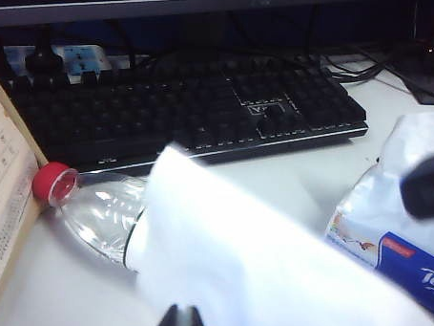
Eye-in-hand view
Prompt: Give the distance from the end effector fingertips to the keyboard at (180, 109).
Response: ~36.5 cm

